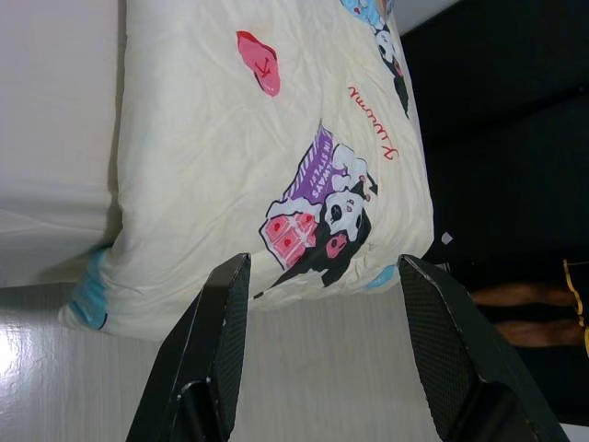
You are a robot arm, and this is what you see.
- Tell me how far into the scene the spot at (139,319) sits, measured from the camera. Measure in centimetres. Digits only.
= 32.5
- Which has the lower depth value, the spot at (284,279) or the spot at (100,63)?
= spot at (100,63)
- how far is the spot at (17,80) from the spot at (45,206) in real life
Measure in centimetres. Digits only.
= 8.7
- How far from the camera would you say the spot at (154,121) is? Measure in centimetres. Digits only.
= 28.6
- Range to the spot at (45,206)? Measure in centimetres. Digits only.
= 25.6
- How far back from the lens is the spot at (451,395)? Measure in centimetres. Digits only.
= 7.9
